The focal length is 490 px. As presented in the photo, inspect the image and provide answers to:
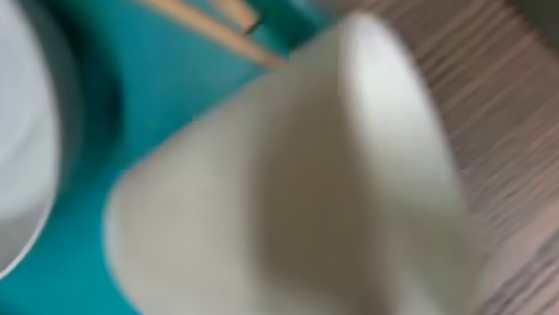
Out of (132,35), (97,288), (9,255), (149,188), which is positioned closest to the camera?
(149,188)

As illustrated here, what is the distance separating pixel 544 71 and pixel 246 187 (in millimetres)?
116

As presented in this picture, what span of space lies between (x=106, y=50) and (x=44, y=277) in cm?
9.7

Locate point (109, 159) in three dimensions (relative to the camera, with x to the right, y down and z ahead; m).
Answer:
(-0.063, 0.001, 0.180)

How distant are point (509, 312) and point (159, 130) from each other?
0.480 ft

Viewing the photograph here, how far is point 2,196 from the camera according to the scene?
6.81 inches

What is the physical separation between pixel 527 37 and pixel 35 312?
8.33 inches

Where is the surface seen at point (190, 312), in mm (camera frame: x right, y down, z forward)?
(-23, 39, 121)

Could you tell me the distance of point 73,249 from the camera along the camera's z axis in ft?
0.622

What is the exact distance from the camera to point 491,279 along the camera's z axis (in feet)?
0.601

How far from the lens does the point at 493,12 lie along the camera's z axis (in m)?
0.161

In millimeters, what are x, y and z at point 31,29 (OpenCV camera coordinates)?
(-67, -35, 131)

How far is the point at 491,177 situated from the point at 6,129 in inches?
6.79

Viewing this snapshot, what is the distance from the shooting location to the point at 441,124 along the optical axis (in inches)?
6.70

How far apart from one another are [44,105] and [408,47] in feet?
0.409

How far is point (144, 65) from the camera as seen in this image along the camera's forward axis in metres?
0.170

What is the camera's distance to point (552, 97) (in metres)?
0.166

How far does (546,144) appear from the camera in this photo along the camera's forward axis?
0.170 m

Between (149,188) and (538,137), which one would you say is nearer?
(149,188)

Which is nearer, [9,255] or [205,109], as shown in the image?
[9,255]

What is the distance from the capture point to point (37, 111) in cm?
17.0

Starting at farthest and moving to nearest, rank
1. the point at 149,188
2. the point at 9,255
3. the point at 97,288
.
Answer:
the point at 97,288
the point at 9,255
the point at 149,188

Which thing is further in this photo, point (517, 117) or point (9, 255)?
point (517, 117)
